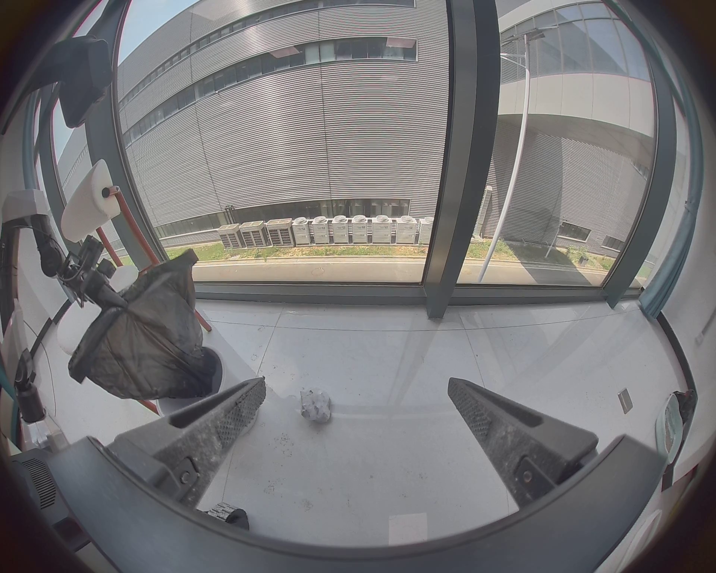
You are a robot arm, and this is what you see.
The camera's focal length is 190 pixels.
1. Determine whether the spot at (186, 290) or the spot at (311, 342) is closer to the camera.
spot at (186, 290)
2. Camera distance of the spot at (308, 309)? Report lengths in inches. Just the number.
32.3
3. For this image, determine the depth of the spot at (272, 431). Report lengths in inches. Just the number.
17.7
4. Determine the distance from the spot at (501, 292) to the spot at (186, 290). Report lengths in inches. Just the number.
45.4
